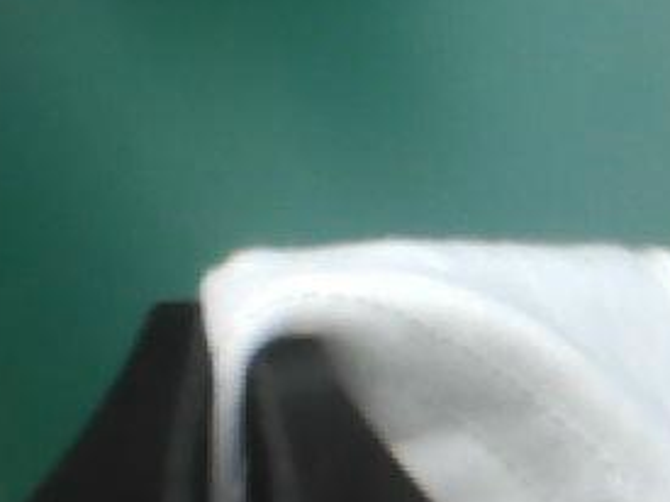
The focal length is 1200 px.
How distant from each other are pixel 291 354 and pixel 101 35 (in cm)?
61.2

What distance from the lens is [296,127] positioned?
2.065 feet

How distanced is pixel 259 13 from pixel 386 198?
0.148m

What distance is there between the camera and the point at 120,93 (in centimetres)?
66.3

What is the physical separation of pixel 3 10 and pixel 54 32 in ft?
0.141

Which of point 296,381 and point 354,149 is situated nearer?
point 296,381

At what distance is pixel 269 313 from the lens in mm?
113

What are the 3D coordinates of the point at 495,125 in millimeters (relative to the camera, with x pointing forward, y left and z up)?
(608, -80, 63)

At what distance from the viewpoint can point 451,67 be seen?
24.81 inches

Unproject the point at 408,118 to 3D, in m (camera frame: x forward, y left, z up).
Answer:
(0.620, -0.038, 0.068)

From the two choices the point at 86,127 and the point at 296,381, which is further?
the point at 86,127

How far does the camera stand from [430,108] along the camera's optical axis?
0.620 m

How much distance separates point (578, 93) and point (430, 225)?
4.04 inches

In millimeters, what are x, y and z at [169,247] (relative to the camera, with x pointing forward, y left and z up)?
(607, 83, 1)

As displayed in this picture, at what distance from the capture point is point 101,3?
700 millimetres

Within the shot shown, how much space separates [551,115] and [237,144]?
16.0 cm

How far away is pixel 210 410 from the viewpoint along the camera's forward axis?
0.103 metres

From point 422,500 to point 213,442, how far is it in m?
0.026

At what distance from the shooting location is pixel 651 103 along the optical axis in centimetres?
59.8

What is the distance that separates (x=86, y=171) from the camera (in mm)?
640
